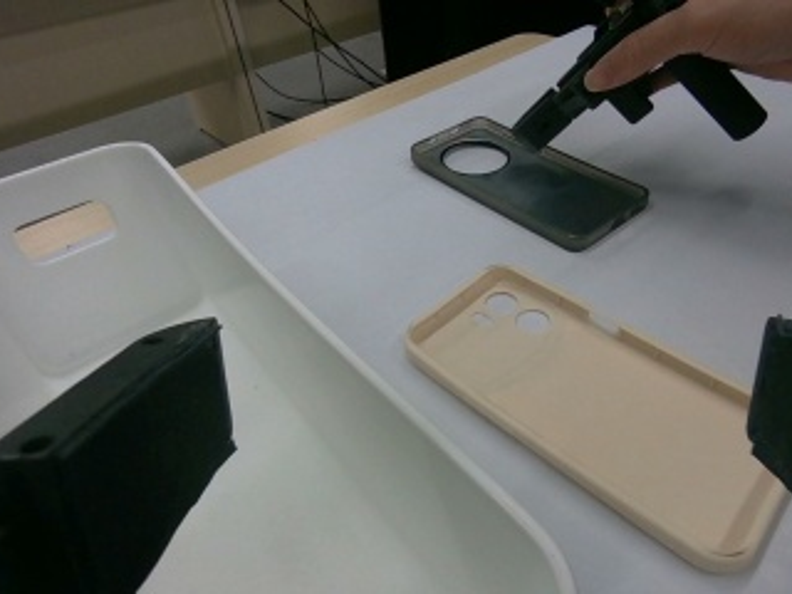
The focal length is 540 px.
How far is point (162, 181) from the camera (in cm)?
24.3
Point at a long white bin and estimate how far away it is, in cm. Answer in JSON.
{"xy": [347, 506], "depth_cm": 21.0}
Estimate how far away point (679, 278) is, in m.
0.30
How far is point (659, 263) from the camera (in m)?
0.31
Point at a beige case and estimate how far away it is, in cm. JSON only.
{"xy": [629, 417], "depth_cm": 23.5}
